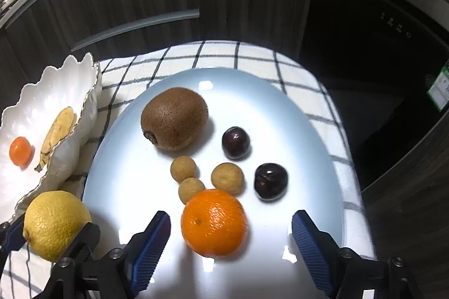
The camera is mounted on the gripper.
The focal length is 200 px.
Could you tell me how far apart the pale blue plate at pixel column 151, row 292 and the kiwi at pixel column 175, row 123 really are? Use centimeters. 14.4cm
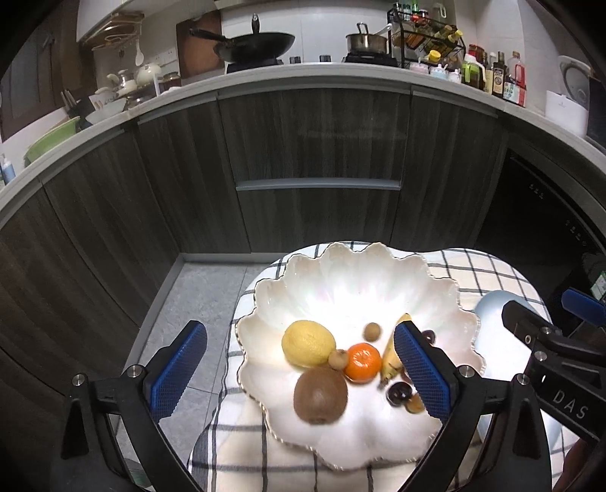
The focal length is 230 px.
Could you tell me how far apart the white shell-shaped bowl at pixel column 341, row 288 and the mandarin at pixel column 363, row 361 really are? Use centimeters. 12.9cm
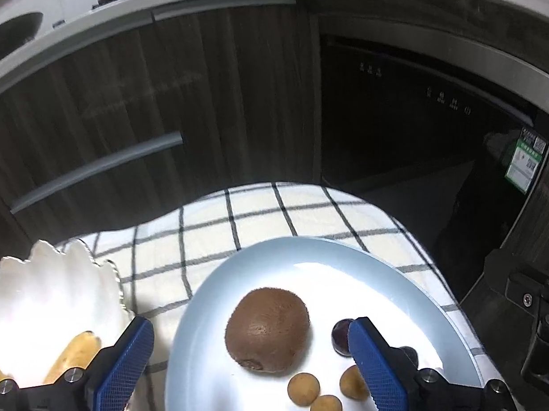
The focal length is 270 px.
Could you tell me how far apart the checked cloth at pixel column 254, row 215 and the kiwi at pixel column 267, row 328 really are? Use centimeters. 17.7cm
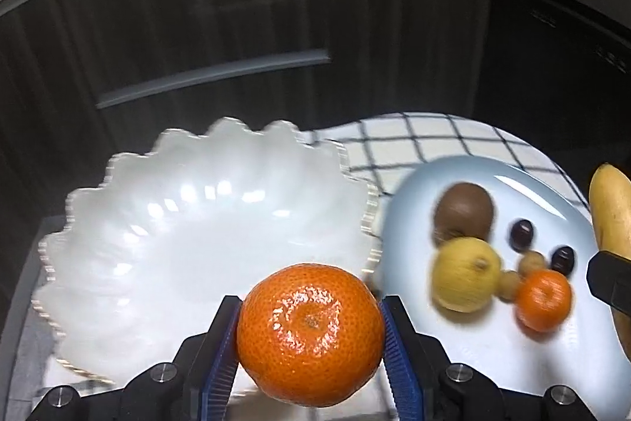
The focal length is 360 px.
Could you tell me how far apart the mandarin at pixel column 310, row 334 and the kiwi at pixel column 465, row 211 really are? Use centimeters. 22.9cm
